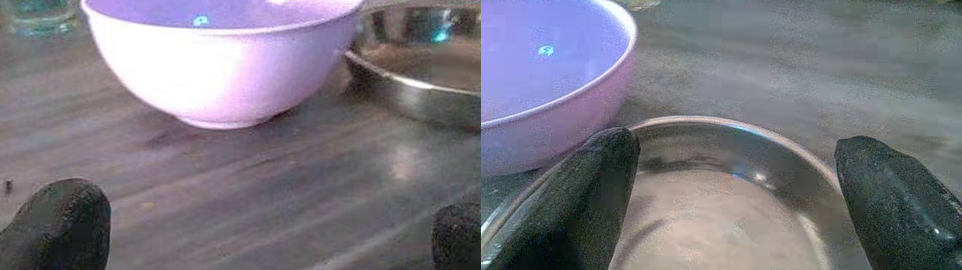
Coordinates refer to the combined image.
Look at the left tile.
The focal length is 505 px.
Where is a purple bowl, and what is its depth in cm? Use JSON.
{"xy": [222, 34], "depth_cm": 19.6}
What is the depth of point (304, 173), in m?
0.225
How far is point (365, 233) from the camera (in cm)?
19.1
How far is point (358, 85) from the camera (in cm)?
29.0
